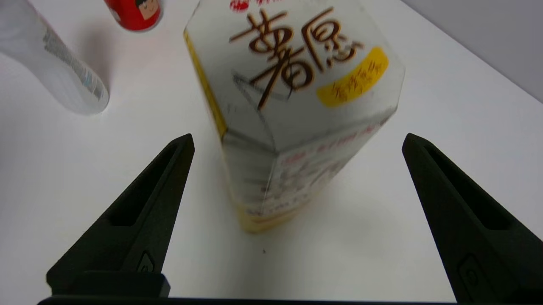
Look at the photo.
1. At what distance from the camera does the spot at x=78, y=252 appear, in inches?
2.5
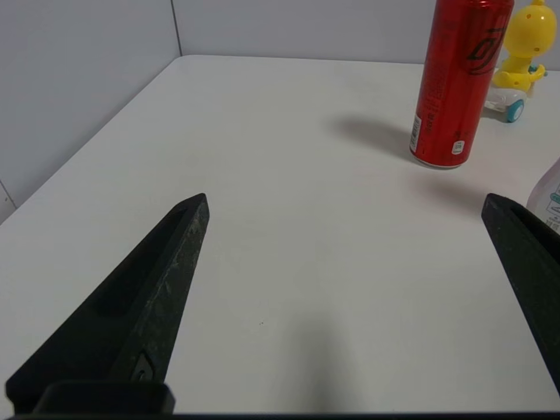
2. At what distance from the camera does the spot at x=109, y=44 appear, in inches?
17.2
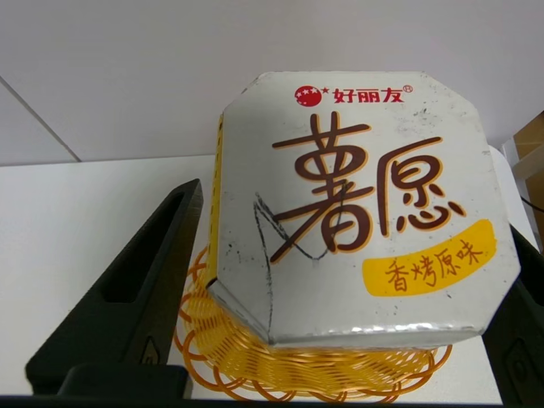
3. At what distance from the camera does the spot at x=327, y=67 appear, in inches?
9.9
